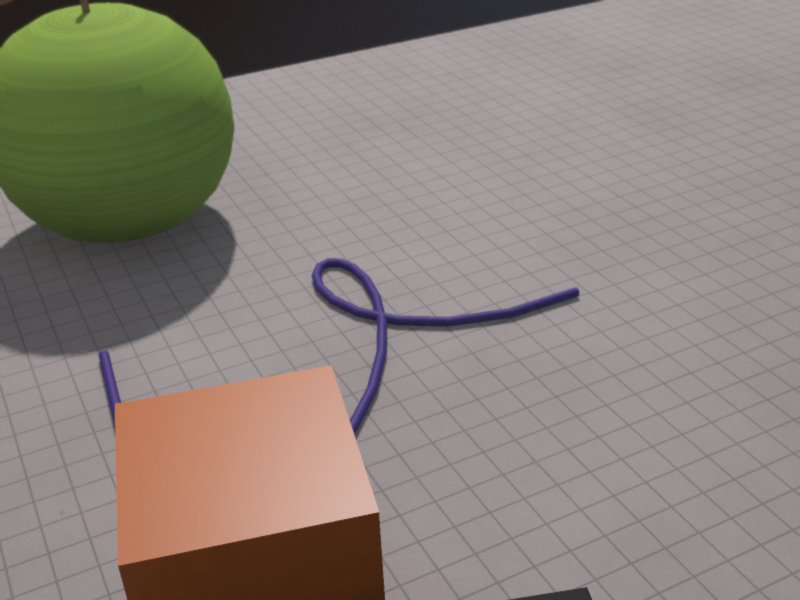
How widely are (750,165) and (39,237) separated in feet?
0.87

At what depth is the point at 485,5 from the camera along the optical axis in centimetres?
305.1

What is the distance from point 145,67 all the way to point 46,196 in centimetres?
5.1

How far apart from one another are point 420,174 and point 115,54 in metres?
0.13

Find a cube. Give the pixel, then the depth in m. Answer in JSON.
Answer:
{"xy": [246, 494], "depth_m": 0.184}

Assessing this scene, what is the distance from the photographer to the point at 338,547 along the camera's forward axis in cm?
18.1

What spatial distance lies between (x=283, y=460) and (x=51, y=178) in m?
0.16

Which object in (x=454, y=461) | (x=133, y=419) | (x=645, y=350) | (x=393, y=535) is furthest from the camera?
(x=645, y=350)

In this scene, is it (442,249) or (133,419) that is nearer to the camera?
(133,419)

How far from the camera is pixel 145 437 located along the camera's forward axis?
198mm

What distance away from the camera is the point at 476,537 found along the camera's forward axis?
233 mm

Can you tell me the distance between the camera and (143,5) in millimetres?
3190

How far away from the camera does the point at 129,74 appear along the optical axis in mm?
311

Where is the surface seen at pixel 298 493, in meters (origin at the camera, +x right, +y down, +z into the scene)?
(-0.018, 0.035, 0.183)

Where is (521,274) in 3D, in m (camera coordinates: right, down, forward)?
(0.039, -0.008, 0.328)

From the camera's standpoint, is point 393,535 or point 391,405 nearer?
point 393,535

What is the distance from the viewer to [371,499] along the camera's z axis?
0.18m

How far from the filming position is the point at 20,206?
330mm
